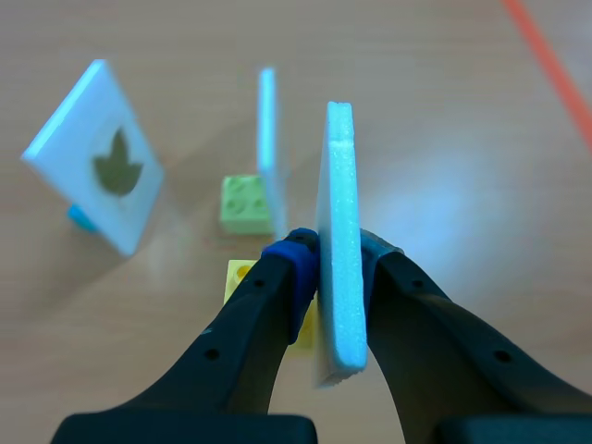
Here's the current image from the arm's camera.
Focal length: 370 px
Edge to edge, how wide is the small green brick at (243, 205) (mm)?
26 mm.
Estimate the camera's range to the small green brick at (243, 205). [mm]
209 mm.
